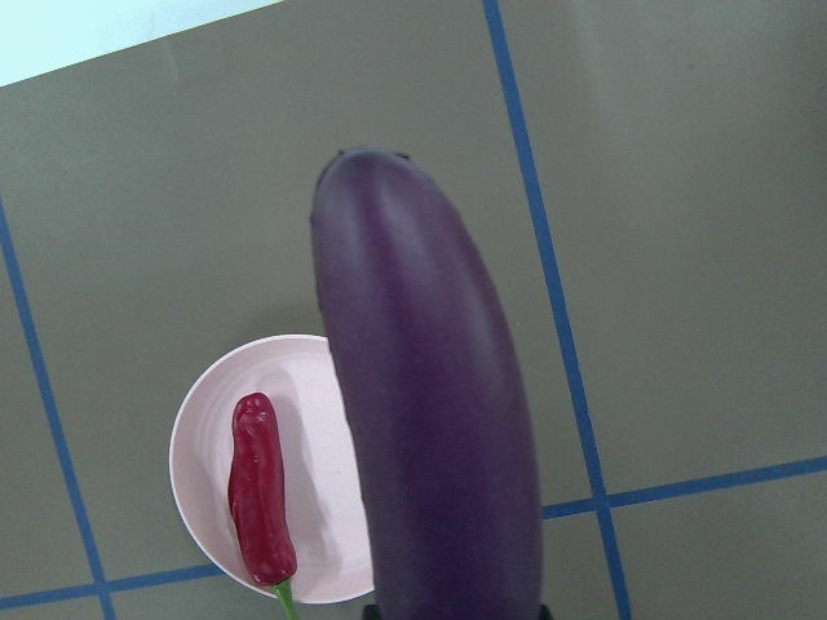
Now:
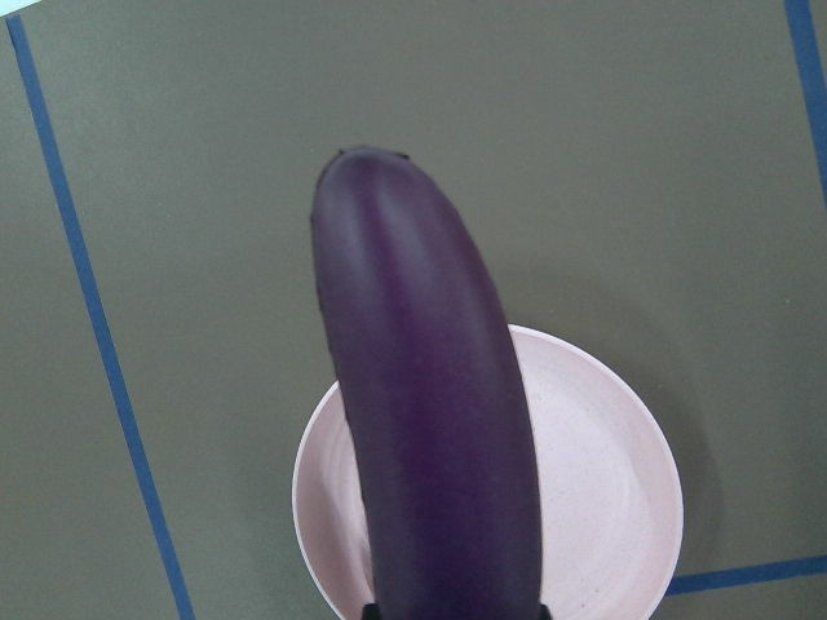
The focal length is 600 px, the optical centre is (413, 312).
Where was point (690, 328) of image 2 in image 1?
hidden
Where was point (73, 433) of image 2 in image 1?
[7, 417]
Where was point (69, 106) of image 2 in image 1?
[10, 169]
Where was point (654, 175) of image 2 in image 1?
hidden
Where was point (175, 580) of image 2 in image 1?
[84, 533]
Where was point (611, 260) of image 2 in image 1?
hidden
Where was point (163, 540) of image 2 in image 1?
[76, 501]
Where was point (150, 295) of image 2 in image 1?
[69, 311]
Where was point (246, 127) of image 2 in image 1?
[143, 189]
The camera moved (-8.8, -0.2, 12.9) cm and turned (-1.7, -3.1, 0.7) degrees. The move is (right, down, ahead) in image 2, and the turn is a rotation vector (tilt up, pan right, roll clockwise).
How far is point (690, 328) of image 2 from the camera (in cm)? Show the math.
In image 1: hidden, so can't triangulate
Depth by eye ≈ 31.0 cm
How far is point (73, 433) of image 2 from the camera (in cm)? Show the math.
In image 1: (7, 417)
Lens distortion: small
Corrected for the turn = (7, 417) rotated by (1.7, 3.1, -0.7) degrees = (56, 400)
Parallax in y = 400 - 433 = -33 px
Pixels from centre = 400 - 312 = 88 px
Depth = (focal length · move down - pixels from centre · move ahead) / parallax = (600 · (-0.2) - 88 · 12.9) / (-33) = (-120 - 1135.2) / (-33) = -1255.2 / (-33) = 38.0 cm
